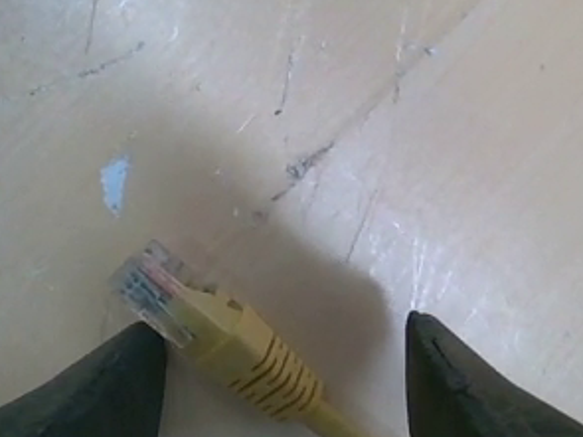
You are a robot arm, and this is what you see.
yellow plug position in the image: (204, 333)
